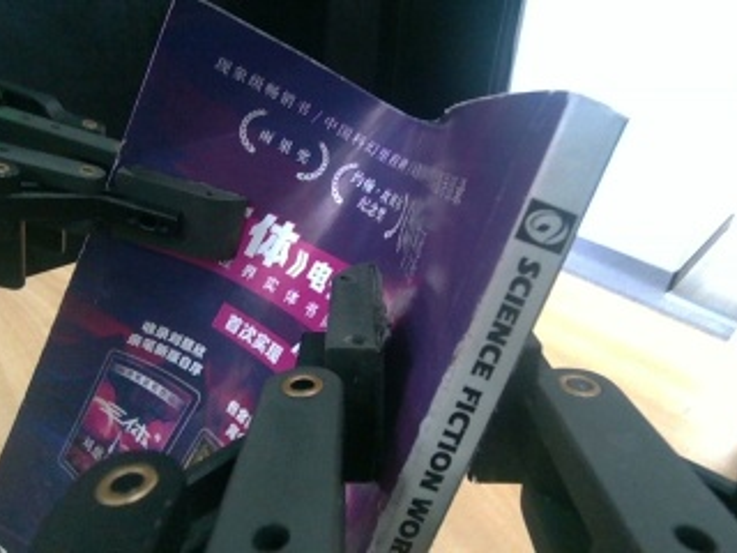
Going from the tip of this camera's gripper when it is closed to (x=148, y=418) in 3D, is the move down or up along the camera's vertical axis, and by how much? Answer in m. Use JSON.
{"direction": "down", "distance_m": 0.042}

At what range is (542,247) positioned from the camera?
64mm

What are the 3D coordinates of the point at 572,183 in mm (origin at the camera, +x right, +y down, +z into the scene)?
(26, -12, 63)

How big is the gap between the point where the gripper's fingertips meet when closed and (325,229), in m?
0.066

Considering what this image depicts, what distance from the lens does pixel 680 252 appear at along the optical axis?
1684 mm

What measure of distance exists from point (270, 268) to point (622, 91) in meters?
1.757

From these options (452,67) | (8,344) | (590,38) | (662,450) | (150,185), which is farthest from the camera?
(590,38)

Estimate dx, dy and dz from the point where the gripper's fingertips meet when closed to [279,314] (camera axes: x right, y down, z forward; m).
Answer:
(-0.039, 0.006, 0.057)

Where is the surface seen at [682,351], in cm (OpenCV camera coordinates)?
(26.6, 6.3, 42.2)

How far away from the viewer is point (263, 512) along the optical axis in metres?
0.048

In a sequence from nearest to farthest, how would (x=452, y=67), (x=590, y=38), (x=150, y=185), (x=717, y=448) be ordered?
(x=150, y=185) < (x=717, y=448) < (x=452, y=67) < (x=590, y=38)

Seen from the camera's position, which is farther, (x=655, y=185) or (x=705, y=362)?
(x=655, y=185)

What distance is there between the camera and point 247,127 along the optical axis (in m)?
0.166

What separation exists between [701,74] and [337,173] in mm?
1736

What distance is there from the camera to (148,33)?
3.536 feet

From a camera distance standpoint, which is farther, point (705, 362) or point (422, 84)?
point (422, 84)

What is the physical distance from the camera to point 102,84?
3.497 ft

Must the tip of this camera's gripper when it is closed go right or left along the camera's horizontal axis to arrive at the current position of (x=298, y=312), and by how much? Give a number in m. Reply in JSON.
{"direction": "left", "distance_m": 0.032}

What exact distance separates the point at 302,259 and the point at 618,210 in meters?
1.808

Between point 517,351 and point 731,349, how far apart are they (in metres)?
0.468

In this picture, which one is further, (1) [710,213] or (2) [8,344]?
(1) [710,213]

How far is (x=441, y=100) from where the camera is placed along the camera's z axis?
1.465 metres

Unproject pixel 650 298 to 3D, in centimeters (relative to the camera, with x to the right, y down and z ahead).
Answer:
(90.7, 7.0, 160.6)

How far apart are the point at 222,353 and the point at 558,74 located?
5.900 ft

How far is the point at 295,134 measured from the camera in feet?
0.547

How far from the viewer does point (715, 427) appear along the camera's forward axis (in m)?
0.351
